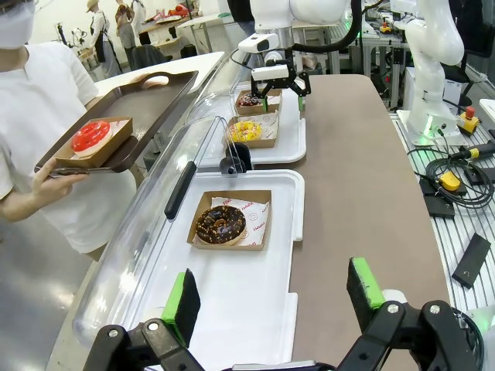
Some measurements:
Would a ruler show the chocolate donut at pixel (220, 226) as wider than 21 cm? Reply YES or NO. NO.
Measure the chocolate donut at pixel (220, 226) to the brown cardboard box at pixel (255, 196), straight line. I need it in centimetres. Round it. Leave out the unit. 10
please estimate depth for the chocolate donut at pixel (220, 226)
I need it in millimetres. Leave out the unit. 506
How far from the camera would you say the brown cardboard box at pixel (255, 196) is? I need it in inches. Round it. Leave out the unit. 22
